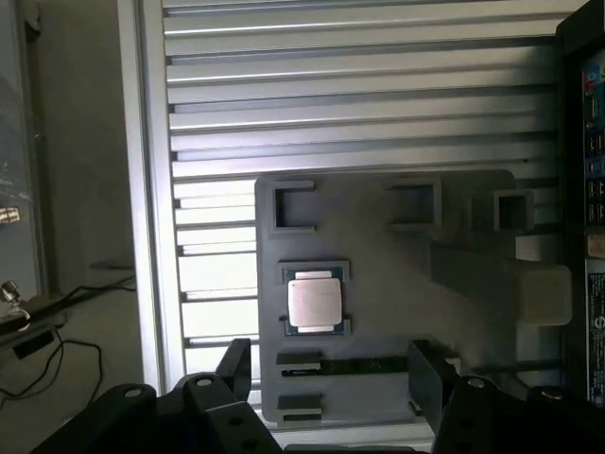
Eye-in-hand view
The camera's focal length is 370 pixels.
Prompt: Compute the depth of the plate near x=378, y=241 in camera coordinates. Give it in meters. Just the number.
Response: 0.305

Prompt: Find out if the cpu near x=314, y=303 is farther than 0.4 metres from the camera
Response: Nope.

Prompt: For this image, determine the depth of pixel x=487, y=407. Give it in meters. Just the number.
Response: 0.087

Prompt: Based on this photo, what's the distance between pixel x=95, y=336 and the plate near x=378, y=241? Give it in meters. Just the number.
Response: 1.128

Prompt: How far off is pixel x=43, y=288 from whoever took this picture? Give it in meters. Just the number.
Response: 1.003

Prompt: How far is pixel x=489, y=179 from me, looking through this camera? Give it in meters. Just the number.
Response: 0.305

